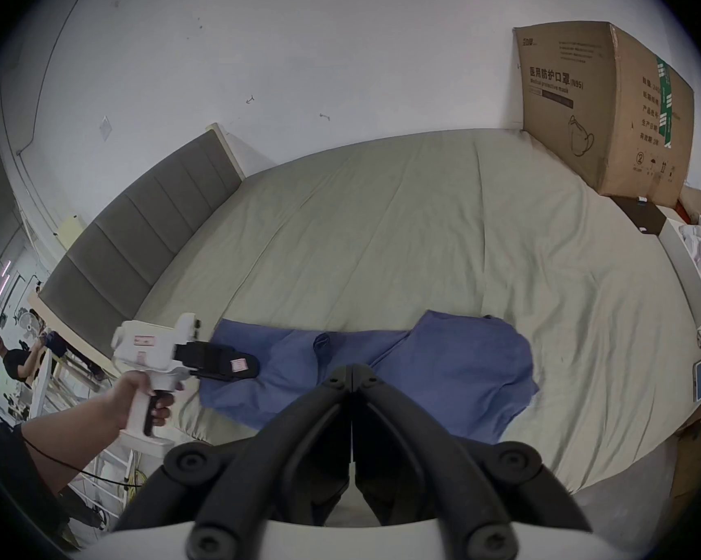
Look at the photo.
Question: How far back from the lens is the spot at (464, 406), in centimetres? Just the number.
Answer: 21.8

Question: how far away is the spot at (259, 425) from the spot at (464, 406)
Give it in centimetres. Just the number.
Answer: 27.0

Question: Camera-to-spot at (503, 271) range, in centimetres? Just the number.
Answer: 32.5

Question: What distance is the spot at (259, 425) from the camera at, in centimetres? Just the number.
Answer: 27.2

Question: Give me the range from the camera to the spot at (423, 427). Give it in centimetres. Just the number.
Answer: 6.0

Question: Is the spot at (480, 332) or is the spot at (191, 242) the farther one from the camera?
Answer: spot at (191, 242)

